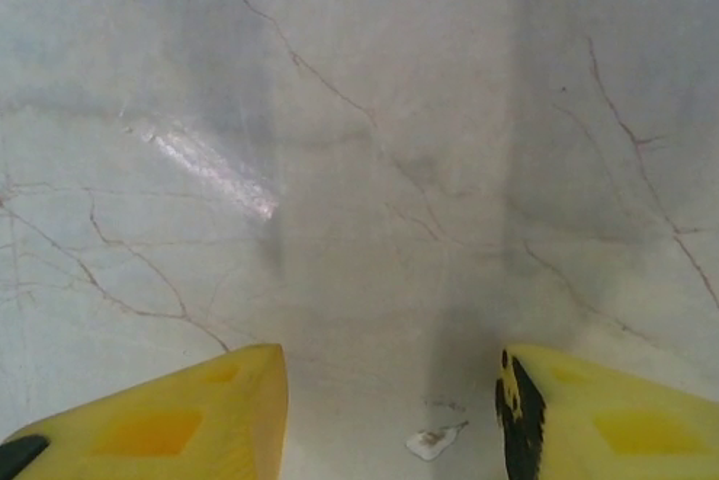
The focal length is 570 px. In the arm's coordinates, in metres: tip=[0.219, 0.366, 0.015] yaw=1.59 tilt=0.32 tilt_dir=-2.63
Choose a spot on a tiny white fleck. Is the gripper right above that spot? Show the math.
Tiny white fleck: at (433, 441)
Going straight down, the gripper lands at: (397, 365)
Gap right in the image ≈ 0.007 m
Gap up in the image ≈ -0.014 m
Image right, in the arm's axes = (cos(yaw), sin(yaw)) = (cos(1.59), sin(1.59)) = (-0.019, 1.000)
Image up, in the arm's axes = (-sin(yaw), cos(yaw)) = (-1.000, -0.019)
Move = gap right * image right + gap up * image up = 0.007 * (-0.019, 1.000) + (-0.014) * (-1.000, -0.019) = (0.014, 0.007) m
New position = tip + move = (0.219, 0.366) + (0.014, 0.007) = (0.233, 0.373) m
Length of the move = sqrt(0.014^2 + 0.007^2) = 0.016 m
Lined up (within 0.02 m)? 0.016 < 0.02, so yes
